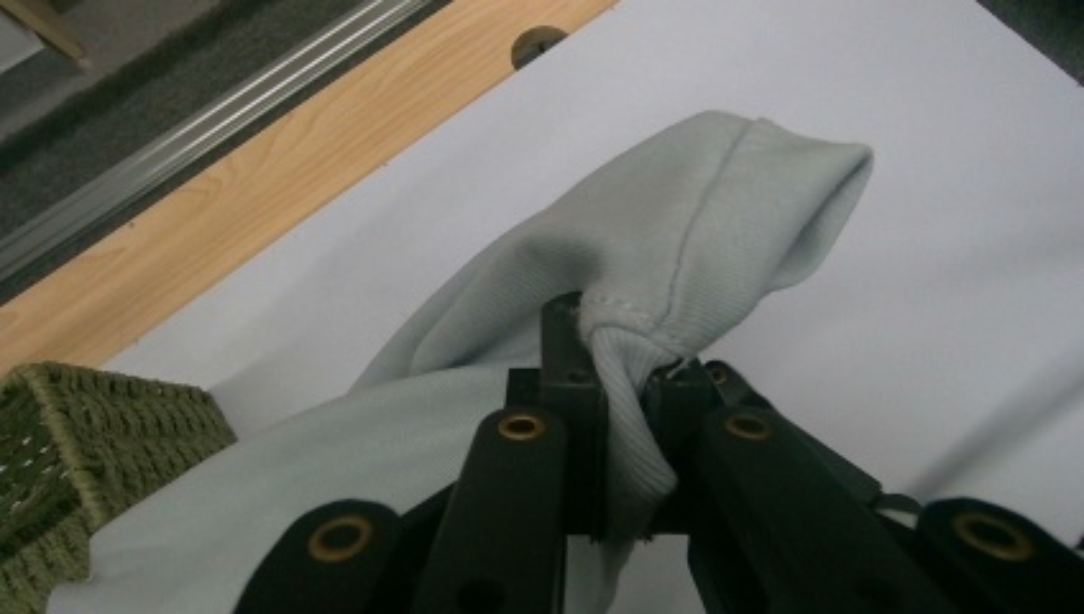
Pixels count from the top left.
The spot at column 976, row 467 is 0 centimetres above the work surface.
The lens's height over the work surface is 34 centimetres.
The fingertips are 23 centimetres off the work surface.
